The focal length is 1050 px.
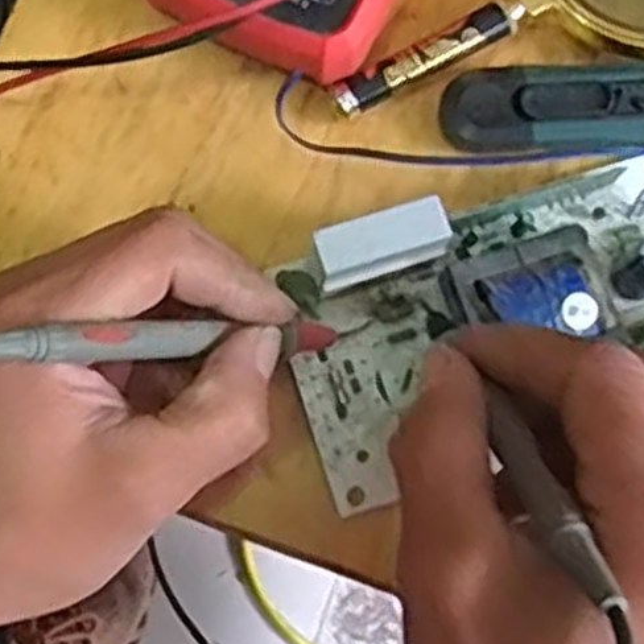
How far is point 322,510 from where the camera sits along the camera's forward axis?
1.127ft

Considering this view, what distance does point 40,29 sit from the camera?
373 millimetres

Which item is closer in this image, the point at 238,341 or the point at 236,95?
the point at 238,341

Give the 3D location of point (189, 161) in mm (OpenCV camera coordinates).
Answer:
(-47, -57, 367)

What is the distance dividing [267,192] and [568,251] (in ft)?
0.346

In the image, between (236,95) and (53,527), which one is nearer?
(53,527)

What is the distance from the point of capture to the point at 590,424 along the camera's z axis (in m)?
0.252

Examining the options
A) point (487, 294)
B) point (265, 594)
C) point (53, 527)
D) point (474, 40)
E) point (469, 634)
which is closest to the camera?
point (469, 634)

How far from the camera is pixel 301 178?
14.50 inches

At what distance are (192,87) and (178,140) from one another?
21 mm

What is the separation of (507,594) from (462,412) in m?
0.048

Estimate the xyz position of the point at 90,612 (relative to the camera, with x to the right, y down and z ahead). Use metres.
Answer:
(-0.167, 0.208, 0.764)

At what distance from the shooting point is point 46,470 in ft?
0.885

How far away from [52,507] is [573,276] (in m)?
0.166

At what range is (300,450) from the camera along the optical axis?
348mm

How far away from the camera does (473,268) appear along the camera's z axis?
1.069ft

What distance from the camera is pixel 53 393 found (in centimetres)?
27.2

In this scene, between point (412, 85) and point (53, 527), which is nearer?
point (53, 527)

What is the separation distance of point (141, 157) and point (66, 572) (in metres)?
0.149

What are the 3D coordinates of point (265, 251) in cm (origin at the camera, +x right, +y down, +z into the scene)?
(-2.0, -2.5, 36.1)

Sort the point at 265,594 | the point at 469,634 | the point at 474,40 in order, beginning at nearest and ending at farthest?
the point at 469,634
the point at 474,40
the point at 265,594

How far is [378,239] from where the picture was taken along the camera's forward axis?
1.048 feet

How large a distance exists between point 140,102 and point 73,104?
0.080 ft
